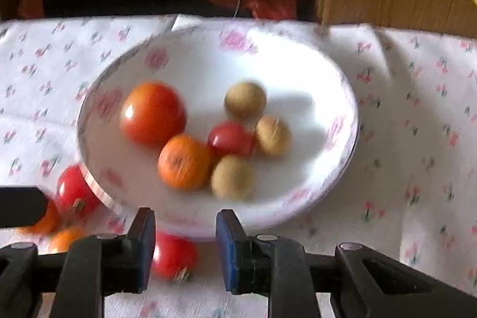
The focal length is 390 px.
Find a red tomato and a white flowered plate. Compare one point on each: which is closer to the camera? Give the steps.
Red tomato: at (175, 256), depth ≈ 20.0 cm
White flowered plate: at (303, 175), depth ≈ 22.8 cm
Comparison: 20.0 < 22.8
Closer to the camera: red tomato
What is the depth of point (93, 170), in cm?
23.1
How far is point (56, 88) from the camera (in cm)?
33.7
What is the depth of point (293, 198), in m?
0.209
